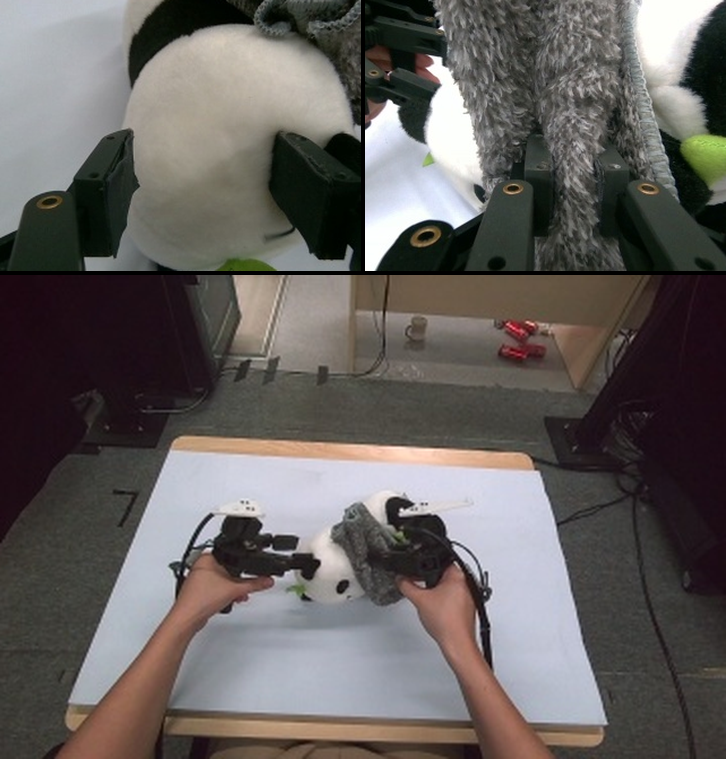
Quick one: depth of the panda plush at (228,150) (cm)? Roughly is fine. Just the number.

11

Would you say the spot at pixel (321,209) lies more than 3.7 cm from where the camera is? (Y/N)

Y

Please report the distance between the lens and the spot at pixel (209,106). Measure in cm. Roughly is fine. Just the number.

13

What depth would a depth sensor at the camera report for the spot at pixel (27,7) (cm)? Roughly is fine. Just the number.

27

Kindly provide the distance between the panda plush at (228,150) and the spot at pixel (0,257). Measure in cm. Roughly is fine. Just the number.

8

